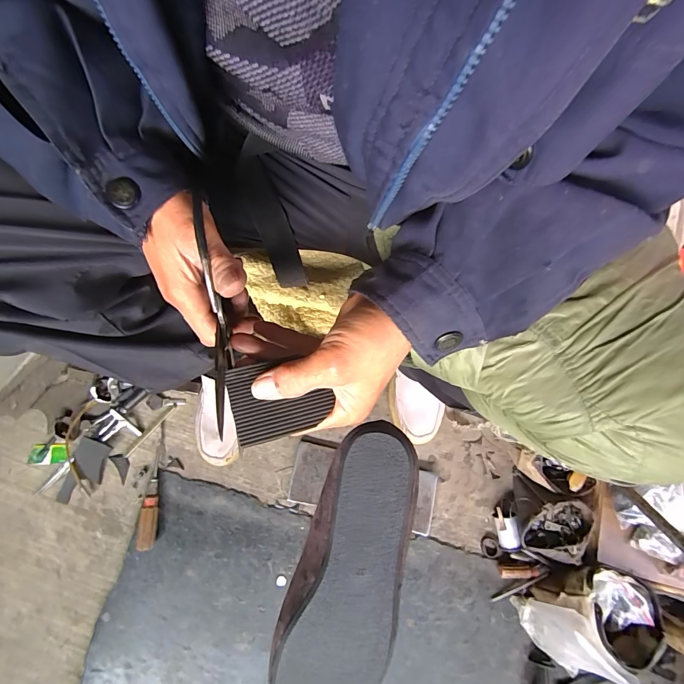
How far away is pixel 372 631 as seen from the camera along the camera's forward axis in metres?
0.267

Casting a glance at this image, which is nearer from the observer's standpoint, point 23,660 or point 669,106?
point 669,106

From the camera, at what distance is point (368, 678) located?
0.263 meters

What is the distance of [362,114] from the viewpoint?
16.6 cm

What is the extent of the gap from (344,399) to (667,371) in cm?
20.8

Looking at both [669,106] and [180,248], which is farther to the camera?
[180,248]

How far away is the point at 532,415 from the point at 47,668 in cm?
77.6

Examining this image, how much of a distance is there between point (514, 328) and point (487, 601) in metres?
0.545

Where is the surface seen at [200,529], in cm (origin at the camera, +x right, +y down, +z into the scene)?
(-23.4, 30.9, 60.3)

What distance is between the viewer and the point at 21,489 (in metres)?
0.609

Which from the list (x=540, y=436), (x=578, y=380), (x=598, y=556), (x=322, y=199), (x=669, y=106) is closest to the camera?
(x=669, y=106)

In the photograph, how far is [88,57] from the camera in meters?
0.233

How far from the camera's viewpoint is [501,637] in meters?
0.557

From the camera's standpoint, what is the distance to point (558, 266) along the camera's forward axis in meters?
0.218

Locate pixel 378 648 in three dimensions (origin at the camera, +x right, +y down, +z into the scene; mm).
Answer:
(26, 223, 265)

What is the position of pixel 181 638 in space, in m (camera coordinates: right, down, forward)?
(-0.246, 0.455, 0.560)

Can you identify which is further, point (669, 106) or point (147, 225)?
point (147, 225)

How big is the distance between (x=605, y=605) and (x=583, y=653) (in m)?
0.068

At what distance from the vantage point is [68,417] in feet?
2.083

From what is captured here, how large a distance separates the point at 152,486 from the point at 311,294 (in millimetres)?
447

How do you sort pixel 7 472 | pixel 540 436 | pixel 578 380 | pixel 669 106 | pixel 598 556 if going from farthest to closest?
1. pixel 7 472
2. pixel 598 556
3. pixel 540 436
4. pixel 578 380
5. pixel 669 106

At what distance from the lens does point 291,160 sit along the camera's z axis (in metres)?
0.329

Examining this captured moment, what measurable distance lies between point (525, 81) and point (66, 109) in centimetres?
26.5
